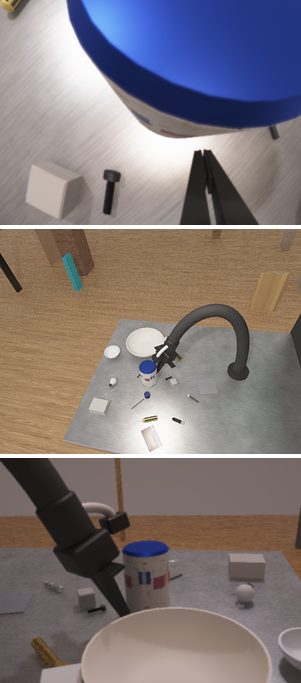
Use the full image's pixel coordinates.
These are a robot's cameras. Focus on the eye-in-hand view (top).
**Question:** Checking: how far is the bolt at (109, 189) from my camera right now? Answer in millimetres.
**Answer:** approx. 125 mm

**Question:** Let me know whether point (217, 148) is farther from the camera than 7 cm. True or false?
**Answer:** true

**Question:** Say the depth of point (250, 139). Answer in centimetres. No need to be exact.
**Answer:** approx. 13 cm

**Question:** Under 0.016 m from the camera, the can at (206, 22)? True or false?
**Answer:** false

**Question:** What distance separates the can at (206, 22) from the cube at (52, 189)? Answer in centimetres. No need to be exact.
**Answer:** approx. 12 cm

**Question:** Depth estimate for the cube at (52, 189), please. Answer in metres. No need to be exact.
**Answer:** approx. 0.11 m

